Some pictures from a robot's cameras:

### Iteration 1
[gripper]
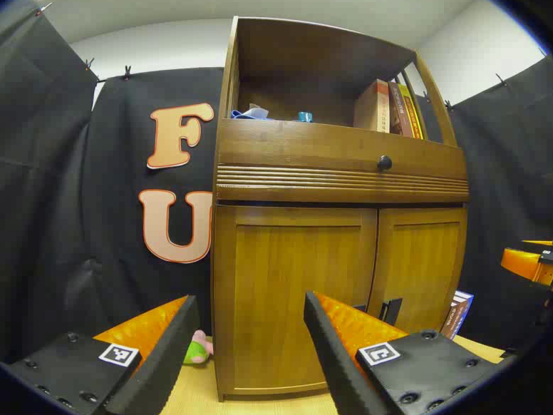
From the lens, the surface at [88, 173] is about 65.5 centimetres away.
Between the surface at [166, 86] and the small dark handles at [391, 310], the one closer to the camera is the small dark handles at [391, 310].
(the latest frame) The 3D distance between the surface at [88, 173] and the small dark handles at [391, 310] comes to 107.3 centimetres.
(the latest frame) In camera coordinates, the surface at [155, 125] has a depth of 76.6 centimetres.

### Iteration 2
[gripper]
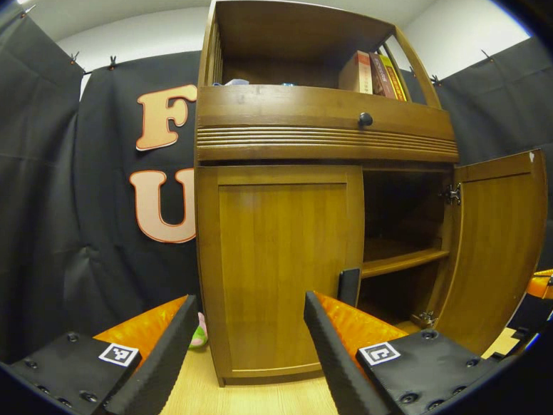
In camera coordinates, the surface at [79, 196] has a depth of 63.2 centimetres.
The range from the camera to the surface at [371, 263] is 46.0 centimetres.
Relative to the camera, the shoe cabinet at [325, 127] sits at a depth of 35.4 centimetres.
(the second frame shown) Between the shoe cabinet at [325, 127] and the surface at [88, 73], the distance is 124.7 centimetres.

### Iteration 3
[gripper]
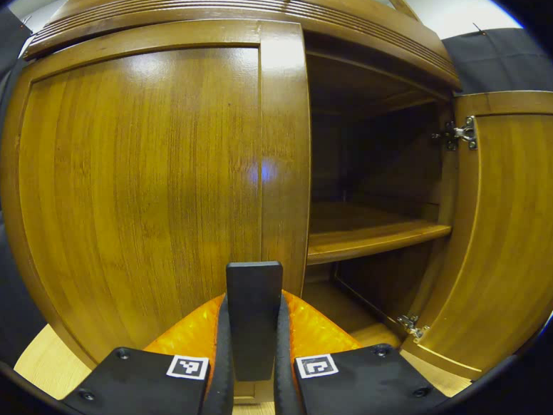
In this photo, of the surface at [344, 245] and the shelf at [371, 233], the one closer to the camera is the surface at [344, 245].
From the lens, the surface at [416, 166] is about 34.4 centimetres away.
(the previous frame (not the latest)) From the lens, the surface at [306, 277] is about 37.9 centimetres away.
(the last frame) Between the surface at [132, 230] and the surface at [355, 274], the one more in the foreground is the surface at [132, 230].
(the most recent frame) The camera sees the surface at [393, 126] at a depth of 38.0 centimetres.
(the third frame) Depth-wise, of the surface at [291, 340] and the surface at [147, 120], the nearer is the surface at [291, 340].
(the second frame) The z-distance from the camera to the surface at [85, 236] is 64.6 centimetres.
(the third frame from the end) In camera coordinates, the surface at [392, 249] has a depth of 39.3 centimetres.
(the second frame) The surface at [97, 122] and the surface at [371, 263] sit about 112.1 centimetres from each other.
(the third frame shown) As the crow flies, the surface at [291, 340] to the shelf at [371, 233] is 22.5 centimetres.
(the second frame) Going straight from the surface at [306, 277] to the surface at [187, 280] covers 58.9 centimetres.
